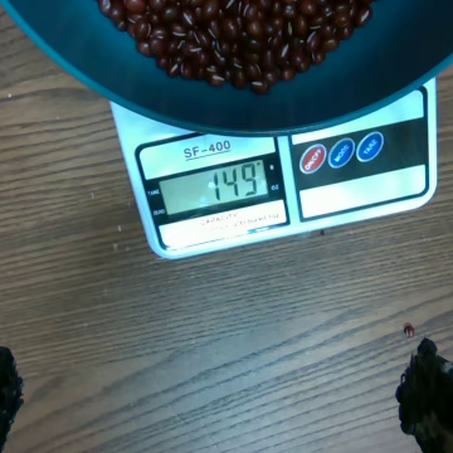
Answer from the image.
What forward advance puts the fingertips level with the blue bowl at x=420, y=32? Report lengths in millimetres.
81
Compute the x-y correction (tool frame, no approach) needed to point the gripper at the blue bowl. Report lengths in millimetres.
69 to the right, then 71 up
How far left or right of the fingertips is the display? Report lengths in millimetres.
7 to the right
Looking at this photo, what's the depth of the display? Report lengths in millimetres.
205
